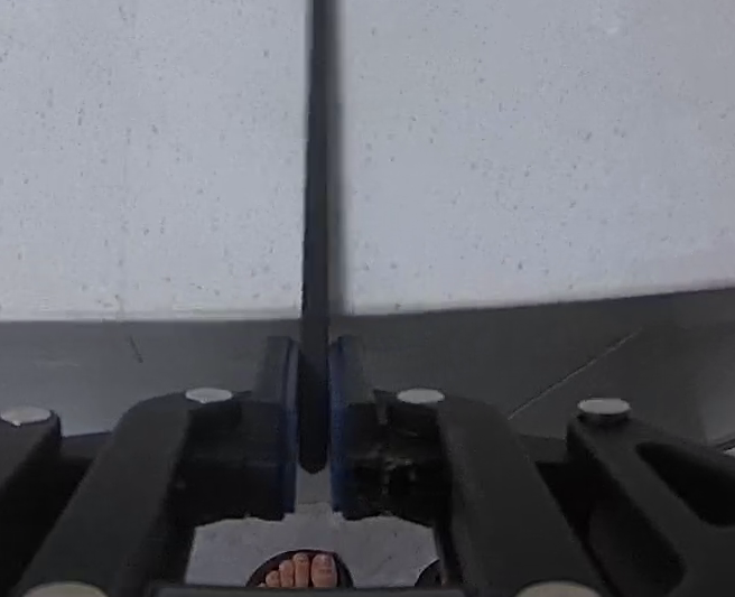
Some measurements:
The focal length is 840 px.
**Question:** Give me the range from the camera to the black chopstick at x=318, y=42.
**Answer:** It's 20.1cm away.

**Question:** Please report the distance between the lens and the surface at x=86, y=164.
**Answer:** Roughly 18.3cm from the viewpoint.

